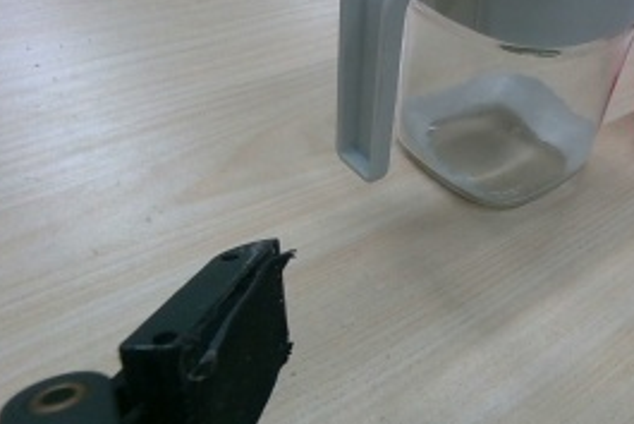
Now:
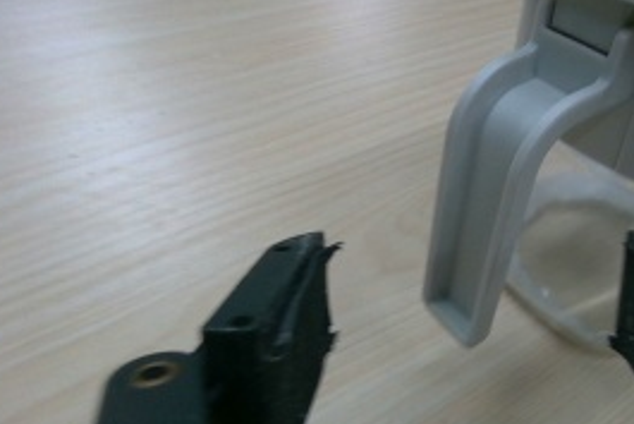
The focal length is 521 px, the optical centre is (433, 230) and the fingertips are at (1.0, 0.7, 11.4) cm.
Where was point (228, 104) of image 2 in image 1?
[180, 29]
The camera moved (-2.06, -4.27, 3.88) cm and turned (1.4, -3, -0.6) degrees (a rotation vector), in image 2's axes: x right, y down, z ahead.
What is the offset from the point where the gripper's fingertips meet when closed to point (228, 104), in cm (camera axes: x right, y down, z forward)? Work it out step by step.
In image 1: (180, 29)
Lens distortion: small
With the camera's turn undone = (180, 29) rotated by (-1.4, 3, 0.6) degrees = (217, 46)
Disparity in y = 46 - 104 = -58 px
Pixels from centre = 46 - 230 = -184 px
Depth = (focal length · move down - pixels from centre · move ahead) / disparity = (521 · (-4.27) - (-184) · 3.88) / (-58) = (-2224.67 - (-713.92)) / (-58) = -1510.75 / (-58) = 26.0 cm
Right of the camera = (x - centre x) · depth / focal length = (228 - 433) · 26.0 / 521 = -10.2 cm
Down from the camera = (y - centre y) · depth / focal length = (104 - 230) · 26.0 / 521 = -6.3 cm
From the fingertips = (right, down, depth) - fingertips = (-10.2, -6.3, 26.0) - (1.0, 0.7, 11.4) = (-11.2, -7.0, 14.6) cm
Between the fingers? no
